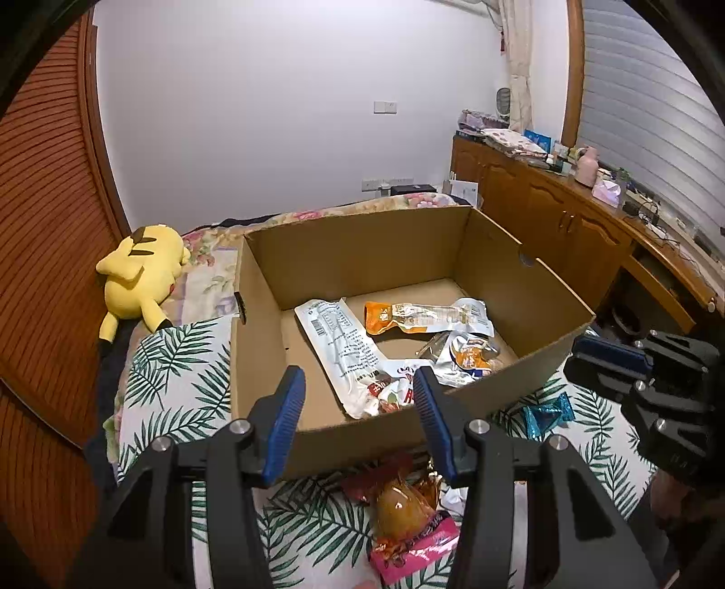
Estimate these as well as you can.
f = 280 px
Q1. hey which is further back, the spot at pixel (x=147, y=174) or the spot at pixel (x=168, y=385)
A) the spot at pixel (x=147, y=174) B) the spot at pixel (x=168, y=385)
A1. A

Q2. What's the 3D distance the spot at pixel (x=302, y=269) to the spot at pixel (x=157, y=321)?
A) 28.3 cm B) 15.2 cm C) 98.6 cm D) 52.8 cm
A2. D

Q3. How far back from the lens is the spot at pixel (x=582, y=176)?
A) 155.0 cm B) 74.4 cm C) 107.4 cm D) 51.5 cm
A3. C

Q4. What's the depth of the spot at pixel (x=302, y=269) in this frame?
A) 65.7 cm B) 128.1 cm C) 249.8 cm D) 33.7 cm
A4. D

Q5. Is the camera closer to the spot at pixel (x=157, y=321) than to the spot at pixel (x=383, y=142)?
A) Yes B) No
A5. A

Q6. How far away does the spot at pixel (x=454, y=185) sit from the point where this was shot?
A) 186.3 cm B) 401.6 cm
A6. A

